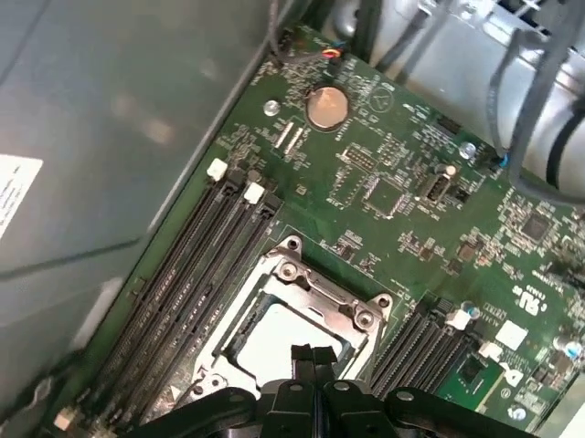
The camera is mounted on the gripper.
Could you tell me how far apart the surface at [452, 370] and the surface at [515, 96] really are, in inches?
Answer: About 6.0 inches
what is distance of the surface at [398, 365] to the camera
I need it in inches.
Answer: About 7.5 inches
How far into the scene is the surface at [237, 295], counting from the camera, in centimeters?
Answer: About 19.1 centimeters
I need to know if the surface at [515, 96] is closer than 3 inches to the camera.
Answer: Nope
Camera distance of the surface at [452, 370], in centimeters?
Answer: About 18.8 centimeters
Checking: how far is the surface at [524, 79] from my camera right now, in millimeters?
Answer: About 194 millimeters
